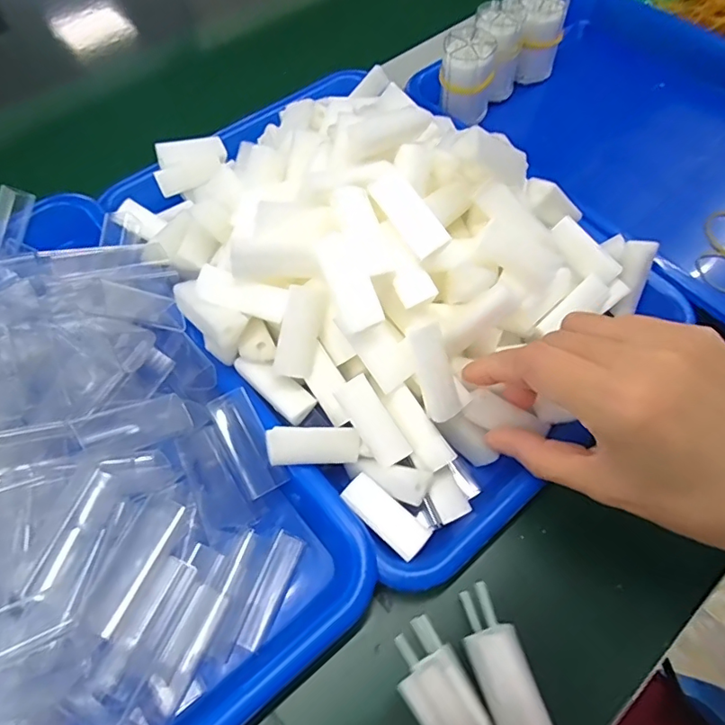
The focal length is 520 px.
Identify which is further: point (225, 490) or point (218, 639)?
point (225, 490)

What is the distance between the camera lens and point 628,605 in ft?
0.90

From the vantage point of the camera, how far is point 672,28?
445mm

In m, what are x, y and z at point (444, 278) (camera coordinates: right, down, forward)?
(0.044, -0.045, 0.278)

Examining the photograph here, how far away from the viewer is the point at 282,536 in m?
0.26

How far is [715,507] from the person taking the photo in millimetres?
199

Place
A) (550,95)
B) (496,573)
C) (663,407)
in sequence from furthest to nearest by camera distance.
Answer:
(550,95) > (496,573) > (663,407)

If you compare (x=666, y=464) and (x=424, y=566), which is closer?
(x=666, y=464)

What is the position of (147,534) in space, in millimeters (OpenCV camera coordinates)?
(-101, 81, 246)

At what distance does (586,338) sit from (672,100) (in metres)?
0.34

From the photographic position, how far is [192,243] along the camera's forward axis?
0.976ft

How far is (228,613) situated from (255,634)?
16 mm

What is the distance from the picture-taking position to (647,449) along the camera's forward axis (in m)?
0.20

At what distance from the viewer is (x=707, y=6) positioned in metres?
0.48

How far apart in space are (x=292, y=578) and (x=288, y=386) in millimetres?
97

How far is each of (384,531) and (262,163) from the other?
0.684ft

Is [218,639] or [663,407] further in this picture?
[218,639]

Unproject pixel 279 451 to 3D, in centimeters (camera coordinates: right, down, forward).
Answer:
(-4.0, 4.3, 25.2)

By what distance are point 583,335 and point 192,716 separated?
0.24 meters

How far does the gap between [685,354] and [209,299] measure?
0.22 m

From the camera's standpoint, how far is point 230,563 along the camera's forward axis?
252 millimetres

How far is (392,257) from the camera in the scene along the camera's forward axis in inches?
10.14

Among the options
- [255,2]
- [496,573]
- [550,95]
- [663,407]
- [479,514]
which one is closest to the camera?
[663,407]
